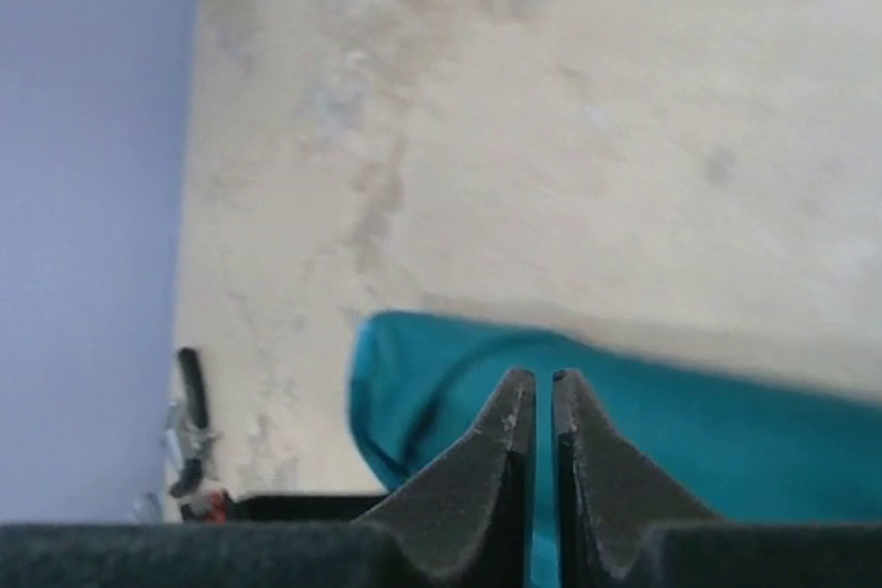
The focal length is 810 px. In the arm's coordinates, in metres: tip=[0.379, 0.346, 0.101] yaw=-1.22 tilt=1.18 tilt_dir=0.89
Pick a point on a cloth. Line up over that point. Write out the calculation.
Cloth: pixel (783, 453)
Where the gripper would land: (809, 365)
Error right in the image ~ 0.008 m (measured in the arm's xy plane; from this camera angle, the point appears left of the landing spot)
Error up in the image ~ -0.020 m
Image right, in the arm's axes = (cos(yaw), sin(yaw)) = (cos(-1.22), sin(-1.22)) = (0.344, -0.939)
Image up, in the arm's axes = (-sin(yaw), cos(yaw)) = (0.939, 0.344)
Move = error right * image right + error up * image up = 0.008 * (0.344, -0.939) + (-0.020) * (0.939, 0.344) = (-0.016, -0.014) m
Goal = tip + move = (0.379, 0.346) + (-0.016, -0.014) = (0.363, 0.332) m
Length of the move = sqrt((-0.016)**2 + (-0.014)**2) = 0.021 m
Lined up already (within 0.02 m)? 0.021 >= 0.02, so no
